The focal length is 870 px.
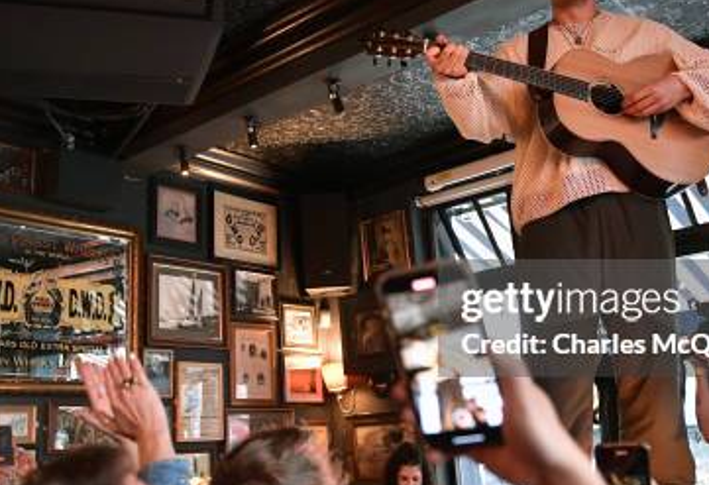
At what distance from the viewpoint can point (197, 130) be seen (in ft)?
15.5

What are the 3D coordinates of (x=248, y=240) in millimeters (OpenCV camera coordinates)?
(-742, -16, 6046)

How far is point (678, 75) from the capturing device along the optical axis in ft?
6.88

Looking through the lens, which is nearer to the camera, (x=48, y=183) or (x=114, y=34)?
(x=114, y=34)

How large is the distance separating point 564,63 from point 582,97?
13cm

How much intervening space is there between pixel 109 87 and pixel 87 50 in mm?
312

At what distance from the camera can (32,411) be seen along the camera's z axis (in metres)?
4.57

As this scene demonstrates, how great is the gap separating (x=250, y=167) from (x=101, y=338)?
1713 mm

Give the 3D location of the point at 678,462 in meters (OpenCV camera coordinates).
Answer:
(0.67, 0.45, 1.85)

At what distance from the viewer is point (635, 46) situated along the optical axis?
2.25 meters

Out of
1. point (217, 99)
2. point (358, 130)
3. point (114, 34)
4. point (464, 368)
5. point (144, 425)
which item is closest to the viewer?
point (464, 368)

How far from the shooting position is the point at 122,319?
16.7ft

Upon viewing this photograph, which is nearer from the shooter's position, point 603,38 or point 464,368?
point 464,368

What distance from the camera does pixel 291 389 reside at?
6.05m

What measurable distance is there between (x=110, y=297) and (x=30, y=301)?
52 cm

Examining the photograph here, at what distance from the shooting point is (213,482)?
1523 millimetres

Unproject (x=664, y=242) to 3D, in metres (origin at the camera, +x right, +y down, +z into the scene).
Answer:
(0.74, 0.00, 2.09)

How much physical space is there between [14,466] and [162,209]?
2591 mm

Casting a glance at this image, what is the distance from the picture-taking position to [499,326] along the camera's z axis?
1038mm

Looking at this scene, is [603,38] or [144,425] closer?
[144,425]

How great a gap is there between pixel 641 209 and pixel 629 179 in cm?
8

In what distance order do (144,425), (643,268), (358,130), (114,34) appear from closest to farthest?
(144,425) < (643,268) < (114,34) < (358,130)

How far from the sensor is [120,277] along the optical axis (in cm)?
513
